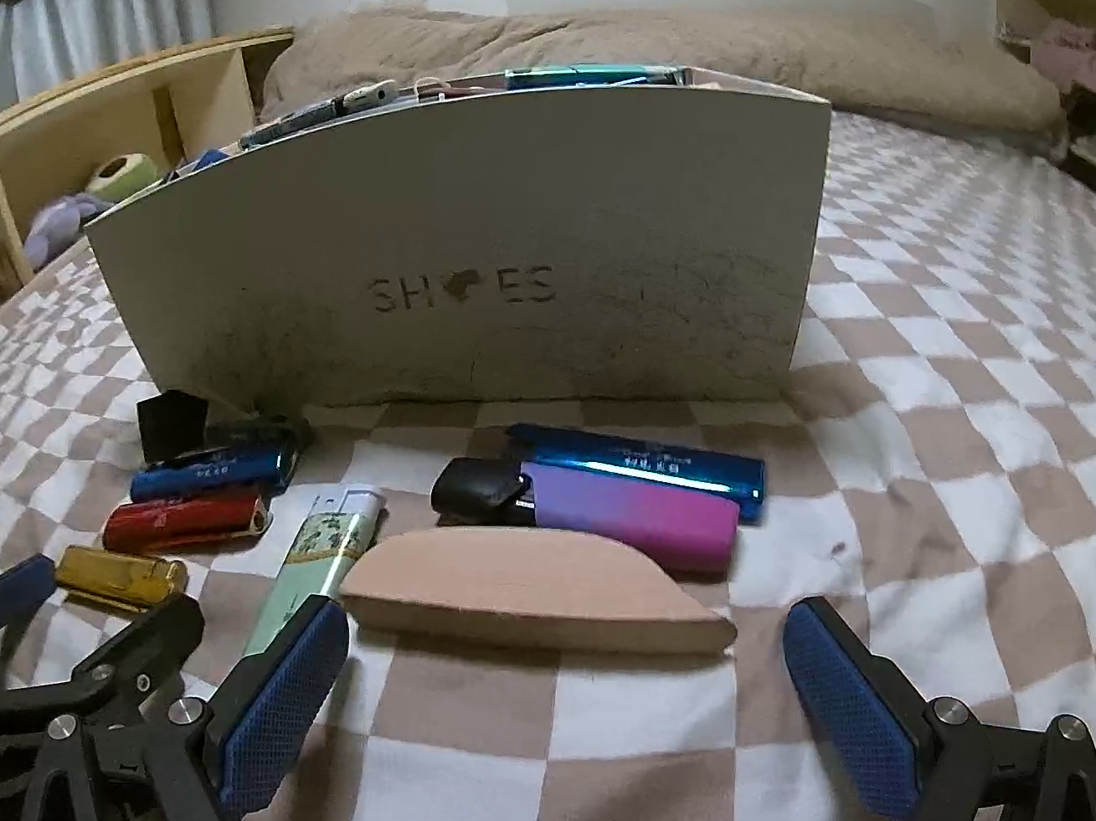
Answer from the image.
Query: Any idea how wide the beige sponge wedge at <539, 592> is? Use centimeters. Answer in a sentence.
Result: The estimated width of the beige sponge wedge at <539, 592> is 2.8 cm.
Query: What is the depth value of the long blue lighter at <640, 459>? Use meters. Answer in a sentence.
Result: Measured from the camera, the long blue lighter at <640, 459> is 0.148 m away.
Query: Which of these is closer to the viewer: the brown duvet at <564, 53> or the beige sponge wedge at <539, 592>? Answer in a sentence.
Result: Of the beige sponge wedge at <539, 592> and the brown duvet at <564, 53>, the one nearer the lens is the beige sponge wedge.
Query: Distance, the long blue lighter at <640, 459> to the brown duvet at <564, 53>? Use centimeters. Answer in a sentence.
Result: The distance separating the long blue lighter at <640, 459> and the brown duvet at <564, 53> is roughly 104.7 cm.
